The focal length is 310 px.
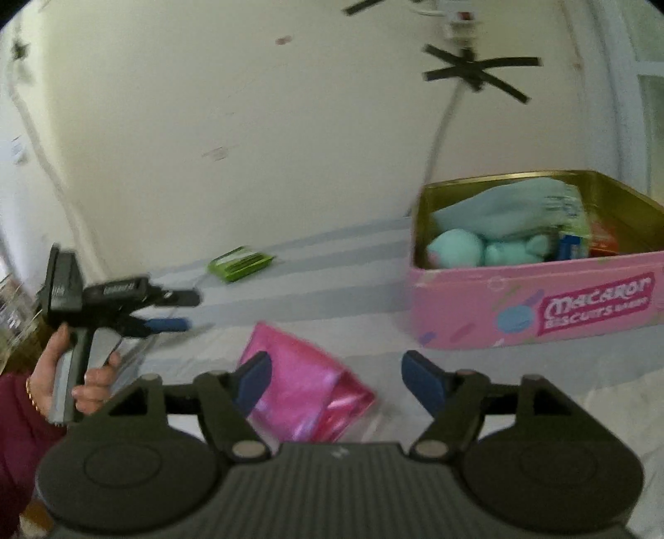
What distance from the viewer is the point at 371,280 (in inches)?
14.09

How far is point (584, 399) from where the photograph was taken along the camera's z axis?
5.61 inches

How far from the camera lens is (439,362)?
221 millimetres

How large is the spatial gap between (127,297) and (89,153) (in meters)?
0.67

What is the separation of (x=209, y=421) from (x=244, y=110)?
581mm

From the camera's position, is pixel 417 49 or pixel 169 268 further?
pixel 169 268

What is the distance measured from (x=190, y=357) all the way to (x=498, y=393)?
0.32 metres

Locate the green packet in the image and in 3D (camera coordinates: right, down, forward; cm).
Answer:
(241, 263), at (-15.6, -3.9, 48.7)

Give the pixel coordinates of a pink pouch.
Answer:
(307, 390)

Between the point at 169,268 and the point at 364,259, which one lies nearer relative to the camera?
the point at 364,259

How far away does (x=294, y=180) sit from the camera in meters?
0.55

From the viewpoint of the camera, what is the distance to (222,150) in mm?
535

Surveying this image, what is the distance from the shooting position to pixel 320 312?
324 mm

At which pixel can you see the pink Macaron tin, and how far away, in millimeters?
[535, 305], 191 millimeters

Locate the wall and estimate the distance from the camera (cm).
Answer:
(249, 125), 50.7 cm

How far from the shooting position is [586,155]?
1.429 ft

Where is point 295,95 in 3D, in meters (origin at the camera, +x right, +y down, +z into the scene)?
(-0.075, -0.344, 0.473)

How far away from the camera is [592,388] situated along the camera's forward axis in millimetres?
146

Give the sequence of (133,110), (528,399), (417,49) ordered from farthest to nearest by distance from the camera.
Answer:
(133,110)
(417,49)
(528,399)

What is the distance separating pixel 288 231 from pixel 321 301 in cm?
29.9

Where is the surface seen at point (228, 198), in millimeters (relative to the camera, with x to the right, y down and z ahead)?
(-221, -181, 582)
